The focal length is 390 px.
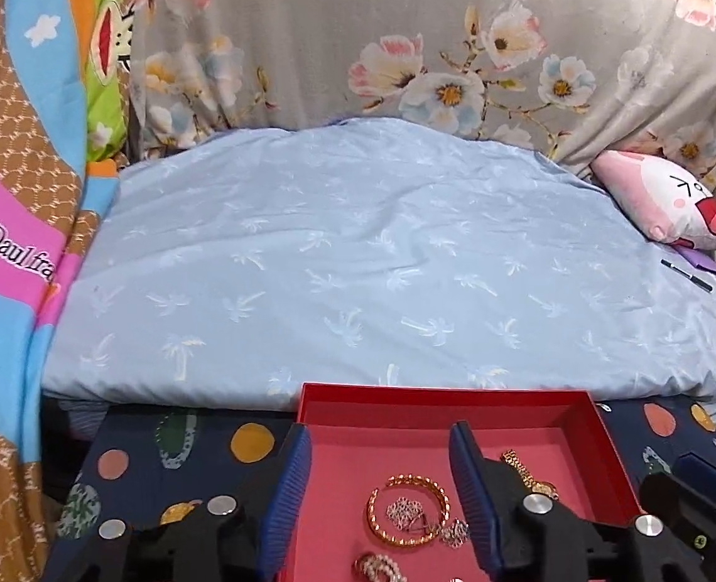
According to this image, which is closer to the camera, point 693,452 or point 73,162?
point 693,452

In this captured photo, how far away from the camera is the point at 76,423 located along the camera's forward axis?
0.910 feet

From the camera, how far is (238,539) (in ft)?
0.216

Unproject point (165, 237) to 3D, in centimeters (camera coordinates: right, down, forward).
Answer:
(-25.8, -7.6, 47.0)

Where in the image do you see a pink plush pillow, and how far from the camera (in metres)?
(667,198), 0.694 metres

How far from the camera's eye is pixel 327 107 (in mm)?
928

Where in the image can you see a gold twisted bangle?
(408, 509)

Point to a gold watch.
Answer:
(526, 477)

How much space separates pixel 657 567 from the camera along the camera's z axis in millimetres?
42

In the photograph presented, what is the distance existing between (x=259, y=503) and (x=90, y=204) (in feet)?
1.956

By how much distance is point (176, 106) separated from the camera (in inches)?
34.12

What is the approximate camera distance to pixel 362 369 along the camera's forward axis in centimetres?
31.5

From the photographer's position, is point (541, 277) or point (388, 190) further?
point (388, 190)

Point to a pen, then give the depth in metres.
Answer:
(686, 274), 0.589 metres

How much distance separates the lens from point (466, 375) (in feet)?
1.035

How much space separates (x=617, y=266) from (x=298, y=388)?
0.569 m

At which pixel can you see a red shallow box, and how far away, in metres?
(444, 398), 0.285 metres

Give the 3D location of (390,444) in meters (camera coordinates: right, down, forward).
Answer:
(0.025, 0.122, 0.289)

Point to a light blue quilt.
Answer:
[378,261]

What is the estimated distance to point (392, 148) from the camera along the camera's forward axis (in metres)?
0.875

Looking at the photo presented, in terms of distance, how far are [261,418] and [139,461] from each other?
0.374ft

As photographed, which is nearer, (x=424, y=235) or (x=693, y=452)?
(x=693, y=452)

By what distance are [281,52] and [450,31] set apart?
0.410 metres
